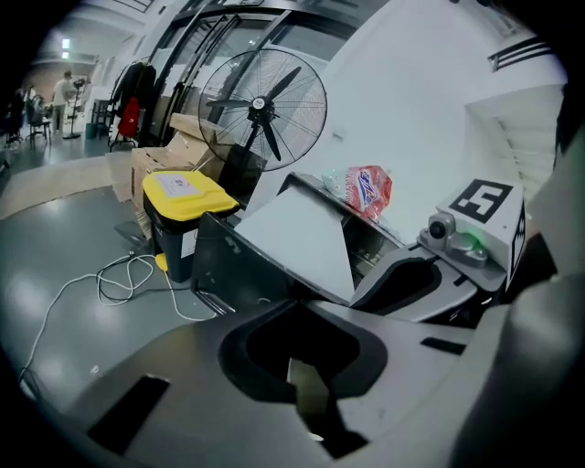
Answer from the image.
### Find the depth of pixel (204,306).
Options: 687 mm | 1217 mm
687 mm

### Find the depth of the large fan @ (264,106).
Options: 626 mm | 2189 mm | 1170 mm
626 mm

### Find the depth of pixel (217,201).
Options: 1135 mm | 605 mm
605 mm

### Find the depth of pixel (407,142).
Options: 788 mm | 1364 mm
788 mm

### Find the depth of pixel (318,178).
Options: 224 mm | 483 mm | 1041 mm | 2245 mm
1041 mm

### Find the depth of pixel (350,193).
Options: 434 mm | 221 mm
434 mm

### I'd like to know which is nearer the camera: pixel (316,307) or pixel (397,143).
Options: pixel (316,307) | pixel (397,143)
pixel (316,307)

